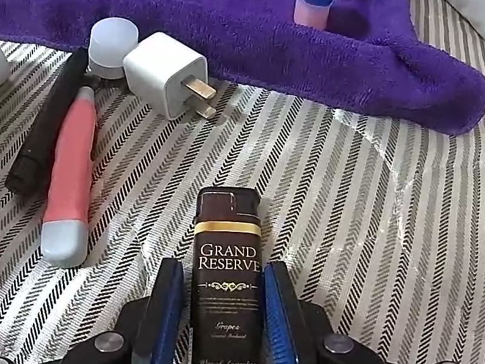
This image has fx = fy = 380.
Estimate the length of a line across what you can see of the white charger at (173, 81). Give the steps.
Actual size ≈ 3.1 cm
Endpoints: (154, 108), (195, 51)
Apparent size = √((195 − 154)² + (108 − 51)²) = 70 px
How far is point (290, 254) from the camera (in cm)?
13.0
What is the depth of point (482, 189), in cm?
14.6
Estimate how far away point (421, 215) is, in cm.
13.9
